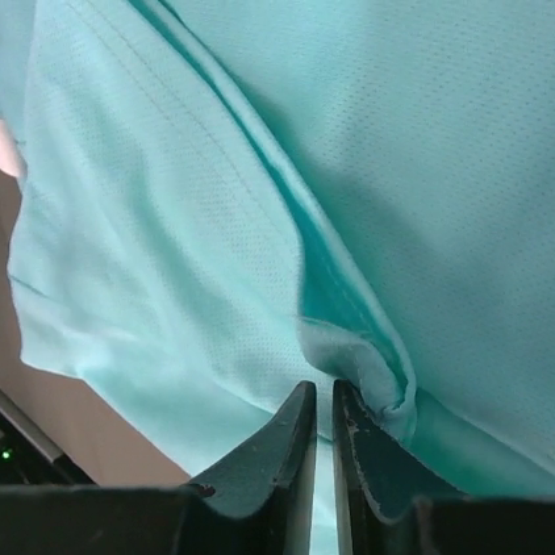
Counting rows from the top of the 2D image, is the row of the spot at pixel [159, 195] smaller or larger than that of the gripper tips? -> Smaller
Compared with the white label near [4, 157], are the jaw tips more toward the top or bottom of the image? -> Bottom
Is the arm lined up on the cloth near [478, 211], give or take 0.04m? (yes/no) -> No
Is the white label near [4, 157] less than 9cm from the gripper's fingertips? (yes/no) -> No
